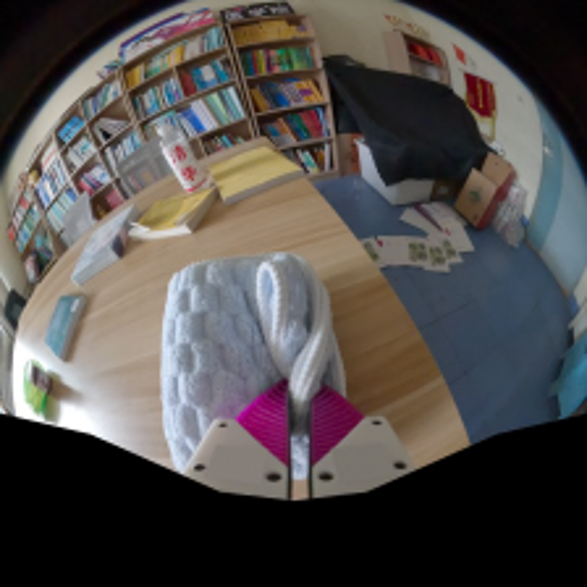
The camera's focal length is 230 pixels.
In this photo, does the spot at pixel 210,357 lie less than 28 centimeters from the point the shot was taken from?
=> Yes.
